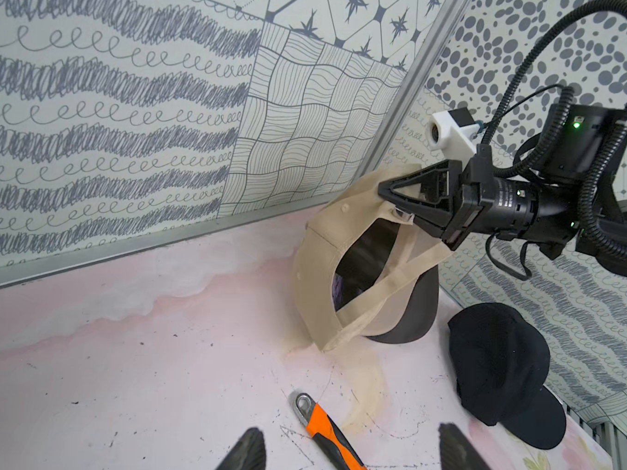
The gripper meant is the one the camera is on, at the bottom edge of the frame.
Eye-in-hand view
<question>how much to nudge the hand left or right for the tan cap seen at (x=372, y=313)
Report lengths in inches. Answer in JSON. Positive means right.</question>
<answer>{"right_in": 0.9}</answer>
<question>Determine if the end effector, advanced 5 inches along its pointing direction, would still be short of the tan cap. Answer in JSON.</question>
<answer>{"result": true}</answer>
